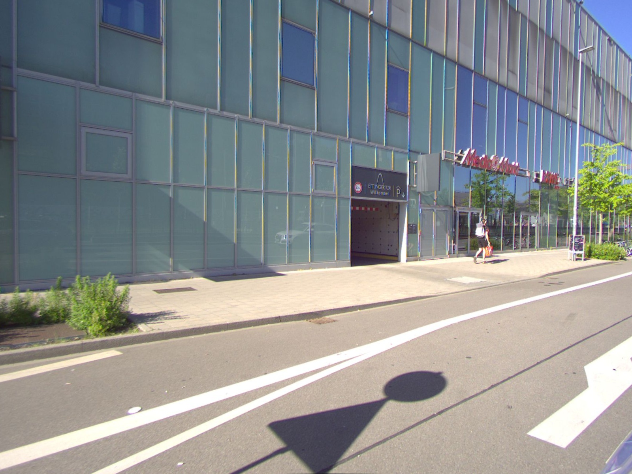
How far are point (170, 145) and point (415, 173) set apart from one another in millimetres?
10212

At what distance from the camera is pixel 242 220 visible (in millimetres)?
11895

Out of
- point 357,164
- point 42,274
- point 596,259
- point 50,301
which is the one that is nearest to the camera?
point 50,301

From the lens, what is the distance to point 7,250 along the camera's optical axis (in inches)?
340

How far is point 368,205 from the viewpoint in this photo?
62.6 ft

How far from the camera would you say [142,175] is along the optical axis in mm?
10142

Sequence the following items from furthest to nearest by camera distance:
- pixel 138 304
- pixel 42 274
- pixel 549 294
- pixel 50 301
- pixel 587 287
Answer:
pixel 587 287 → pixel 549 294 → pixel 42 274 → pixel 138 304 → pixel 50 301

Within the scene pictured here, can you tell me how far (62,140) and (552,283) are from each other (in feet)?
45.4

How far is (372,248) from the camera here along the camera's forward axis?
61.9 feet

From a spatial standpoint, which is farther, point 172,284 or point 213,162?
point 213,162

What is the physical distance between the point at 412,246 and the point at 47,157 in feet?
42.6

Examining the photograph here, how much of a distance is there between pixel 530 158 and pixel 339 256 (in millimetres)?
16277

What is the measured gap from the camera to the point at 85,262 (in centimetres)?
949

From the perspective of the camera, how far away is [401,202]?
1681 centimetres

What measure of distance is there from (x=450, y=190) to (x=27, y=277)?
16222mm

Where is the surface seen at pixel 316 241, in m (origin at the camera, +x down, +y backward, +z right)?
(0.17, -13.67, 0.05)

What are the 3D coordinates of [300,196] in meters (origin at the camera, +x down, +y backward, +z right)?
(-1.30, -13.14, -0.53)

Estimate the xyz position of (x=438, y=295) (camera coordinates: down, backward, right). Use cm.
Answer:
(143, -990, 313)

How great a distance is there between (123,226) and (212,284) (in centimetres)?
259

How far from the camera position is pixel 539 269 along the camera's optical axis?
582 inches

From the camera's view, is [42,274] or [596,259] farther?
[596,259]

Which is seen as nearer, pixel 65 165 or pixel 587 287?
pixel 65 165

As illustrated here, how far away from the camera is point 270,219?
1248cm
